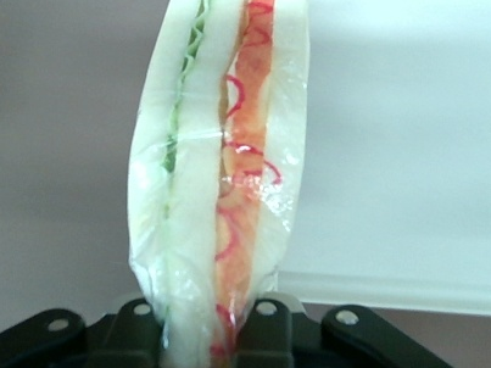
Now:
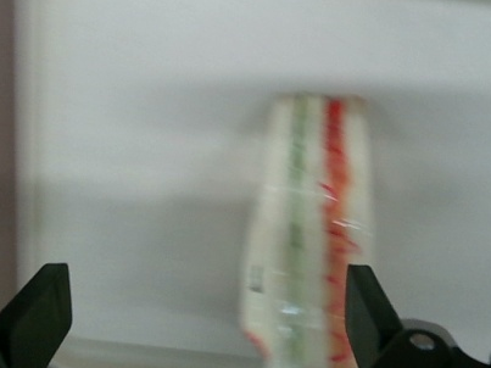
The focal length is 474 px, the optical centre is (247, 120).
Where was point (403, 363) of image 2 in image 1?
on the gripper
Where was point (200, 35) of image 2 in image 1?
[431, 1]
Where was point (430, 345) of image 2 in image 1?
on the gripper
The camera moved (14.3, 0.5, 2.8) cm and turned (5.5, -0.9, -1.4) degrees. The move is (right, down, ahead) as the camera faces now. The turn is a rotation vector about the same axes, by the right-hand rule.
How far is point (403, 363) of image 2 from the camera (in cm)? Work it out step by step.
Match in image 1: it moves with the camera, so can't triangulate
Estimated depth ≈ 9.7 cm
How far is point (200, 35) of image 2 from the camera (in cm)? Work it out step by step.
Match in image 1: (431, 1)
Lens distortion: small
Corrected for the turn = (431, 1) rotated by (-5.5, 0.9, 1.4) degrees = (438, 52)
Disparity in x = 438 − 200 = 238 px
Pixels from centre = 438 − 247 = 191 px
Depth = (focal length × move right − pixels from centre × move ahead) / disparity = (474 × 14.3 − 191 × 2.8) / 238 = (6778.2 − 534.8) / 238 = 6243.4 / 238 = 26.2 cm
